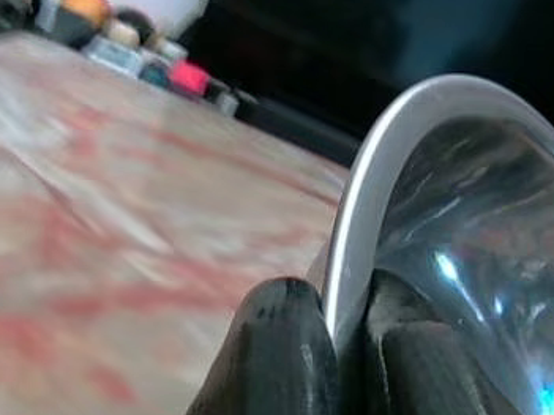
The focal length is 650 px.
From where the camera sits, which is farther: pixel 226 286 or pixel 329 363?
pixel 226 286

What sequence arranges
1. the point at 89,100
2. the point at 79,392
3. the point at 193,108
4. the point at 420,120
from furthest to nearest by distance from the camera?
the point at 193,108
the point at 89,100
the point at 79,392
the point at 420,120

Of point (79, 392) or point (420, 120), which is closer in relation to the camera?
point (420, 120)

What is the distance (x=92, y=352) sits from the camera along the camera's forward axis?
1.012ft

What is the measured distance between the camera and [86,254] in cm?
38.4

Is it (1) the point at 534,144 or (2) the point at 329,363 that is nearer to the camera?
(2) the point at 329,363

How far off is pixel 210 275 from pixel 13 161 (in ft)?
0.533

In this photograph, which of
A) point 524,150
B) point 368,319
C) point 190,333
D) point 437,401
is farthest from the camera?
point 190,333

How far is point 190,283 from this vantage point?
1.318ft

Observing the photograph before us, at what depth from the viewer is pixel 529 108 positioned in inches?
6.70

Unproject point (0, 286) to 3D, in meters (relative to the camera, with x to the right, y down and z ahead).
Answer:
(-0.142, 0.041, 0.327)

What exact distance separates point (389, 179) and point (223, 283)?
32.2 cm

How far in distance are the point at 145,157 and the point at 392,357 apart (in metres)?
0.507

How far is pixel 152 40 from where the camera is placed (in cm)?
138.2

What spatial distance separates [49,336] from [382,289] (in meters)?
0.256

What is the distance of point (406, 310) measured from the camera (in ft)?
0.271

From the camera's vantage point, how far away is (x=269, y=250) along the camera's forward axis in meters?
0.489

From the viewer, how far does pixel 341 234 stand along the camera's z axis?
0.304ft

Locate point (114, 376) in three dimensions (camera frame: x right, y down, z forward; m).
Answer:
(-0.078, 0.081, 0.300)

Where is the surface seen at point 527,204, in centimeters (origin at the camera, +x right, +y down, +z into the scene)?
(7.3, -0.1, 18.7)

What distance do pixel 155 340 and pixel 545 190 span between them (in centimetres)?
22.2

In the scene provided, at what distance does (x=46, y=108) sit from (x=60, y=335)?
0.308m

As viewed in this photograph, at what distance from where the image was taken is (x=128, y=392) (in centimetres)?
29.4
